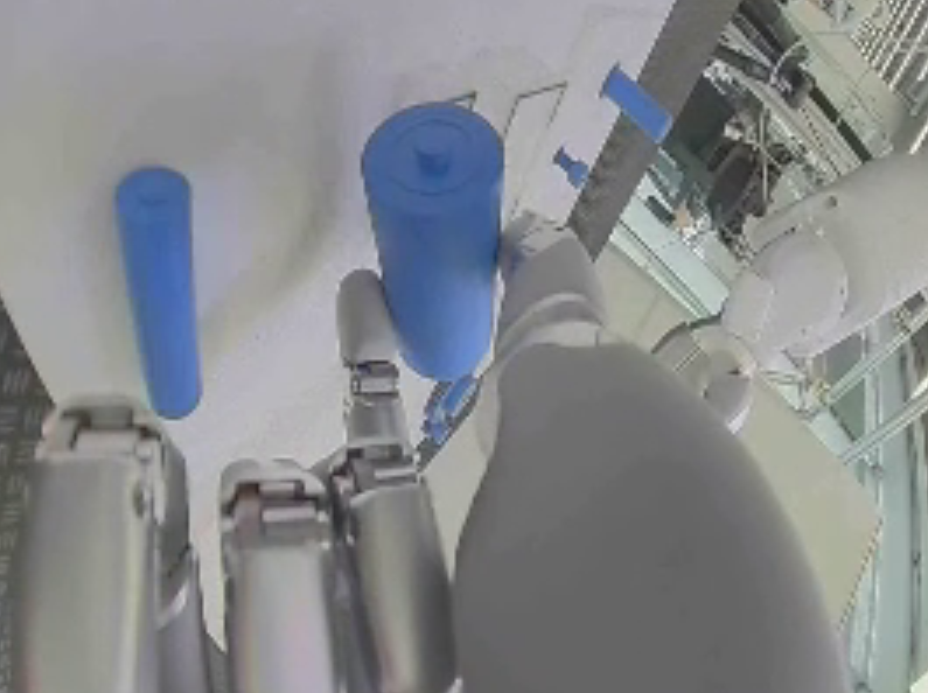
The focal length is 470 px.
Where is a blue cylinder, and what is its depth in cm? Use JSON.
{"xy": [155, 208], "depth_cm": 7.0}
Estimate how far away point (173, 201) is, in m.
0.07
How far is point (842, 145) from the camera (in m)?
0.62
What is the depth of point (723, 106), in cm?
148.6
